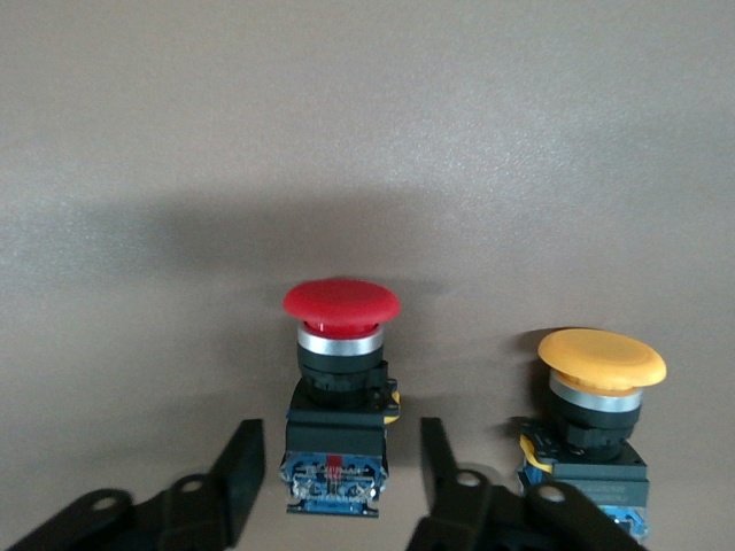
**How far is pixel (101, 113) from where the picture was taken? No need to be exact. Say it as you would aloud.**
One hundred fifty-six millimetres.

**Depth reading at the yellow-capped button at pixel (602, 358)? No need to be exact. Say it as you would aloud.**
One hundred forty-five millimetres.

**what is distance of pixel (154, 480) to the camera
No need to be exact. Say it as you would aloud.**
One hundred eighty-two millimetres.

**I'd like to know the distance between pixel (319, 175) and the yellow-capped button at pixel (602, 358). No need to be exact. Say it as you would aloud.**
One hundred fifteen millimetres.

**What distance is pixel (245, 140) from the camera at? No need to be exact. Say it as you would aloud.**
One hundred fifty-seven millimetres.

**Estimate the camera's range to pixel (467, 93). No need to be exact. Say it as you would aloud.**
One hundred fifty-four millimetres.

**How far away from the viewer does pixel (319, 175) sit? No need to be exact. Say it as you would aloud.**
One hundred fifty-nine millimetres.

